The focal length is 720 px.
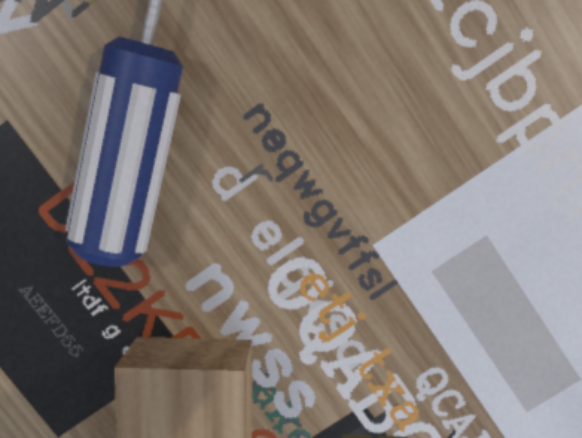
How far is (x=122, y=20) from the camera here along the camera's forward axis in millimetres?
198

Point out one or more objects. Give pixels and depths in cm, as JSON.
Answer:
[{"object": "screwdriver", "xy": [127, 137], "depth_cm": 18.1}]

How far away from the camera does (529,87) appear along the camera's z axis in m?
0.198

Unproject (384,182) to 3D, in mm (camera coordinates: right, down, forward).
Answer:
(26, -10, 203)

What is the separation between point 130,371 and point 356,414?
70 mm

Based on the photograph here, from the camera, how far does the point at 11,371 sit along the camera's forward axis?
215 mm

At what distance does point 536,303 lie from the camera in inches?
8.15

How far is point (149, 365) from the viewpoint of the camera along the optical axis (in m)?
0.189

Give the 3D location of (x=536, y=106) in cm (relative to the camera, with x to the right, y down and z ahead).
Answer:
(6.7, -3.0, 19.8)

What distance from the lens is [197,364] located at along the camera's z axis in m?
0.191

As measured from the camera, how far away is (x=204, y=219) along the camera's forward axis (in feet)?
0.676

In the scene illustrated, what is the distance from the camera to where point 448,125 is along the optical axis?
200 mm

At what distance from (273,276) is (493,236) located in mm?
64
